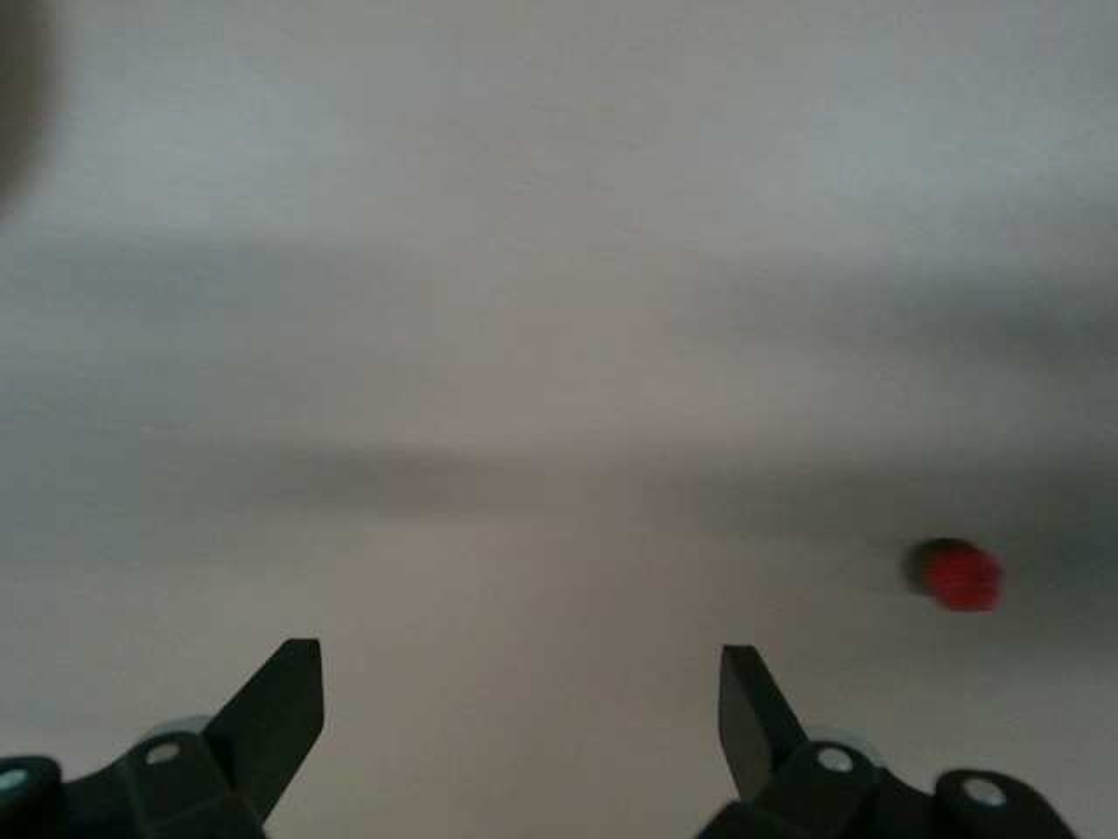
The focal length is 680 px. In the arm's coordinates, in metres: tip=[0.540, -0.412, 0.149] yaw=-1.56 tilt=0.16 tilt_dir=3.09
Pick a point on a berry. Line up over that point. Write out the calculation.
Berry: at (959, 574)
Spot straight below the gripper: (545, 479)
Error right in the image ≈ 0.189 m
Error up in the image ≈ -0.043 m
Image right, in the arm's axes = (cos(yaw), sin(yaw)) = (cos(-1.56), sin(-1.56)) = (0.011, -1.000)
Image up, in the arm's axes = (-sin(yaw), cos(yaw)) = (1.000, 0.011)
Move = error right * image right + error up * image up = 0.189 * (0.011, -1.000) + (-0.043) * (1.000, 0.011) = (-0.041, -0.189) m
Target = tip + move = (0.540, -0.412) + (-0.041, -0.189) = (0.499, -0.601) m
Distance to move = sqrt((-0.041)^2 + (-0.189)^2) = 0.193 m
Lined up to begin with (within 0.02 m)? 0.193 >= 0.02, so no
